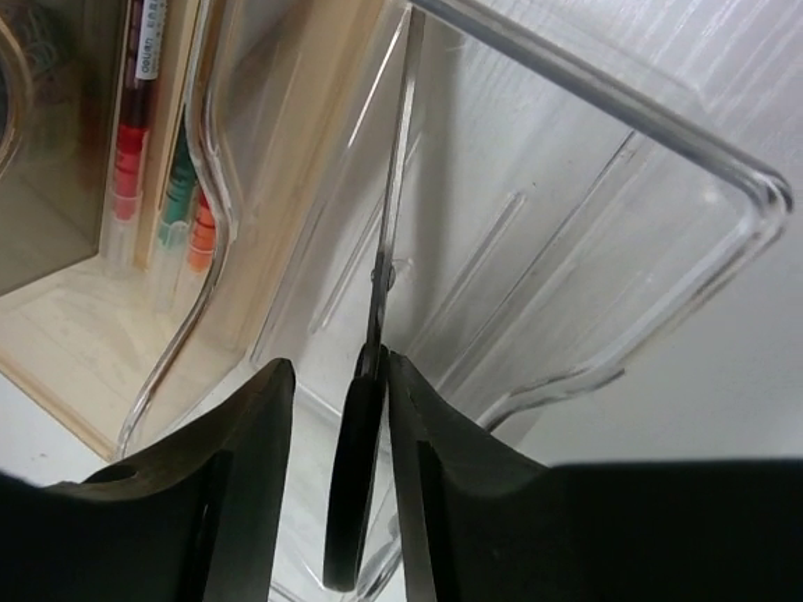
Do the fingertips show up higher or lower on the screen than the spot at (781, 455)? higher
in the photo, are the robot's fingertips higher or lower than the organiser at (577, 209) lower
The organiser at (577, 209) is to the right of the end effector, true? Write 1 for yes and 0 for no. 1
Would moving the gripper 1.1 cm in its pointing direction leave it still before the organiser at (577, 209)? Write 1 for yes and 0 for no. 1
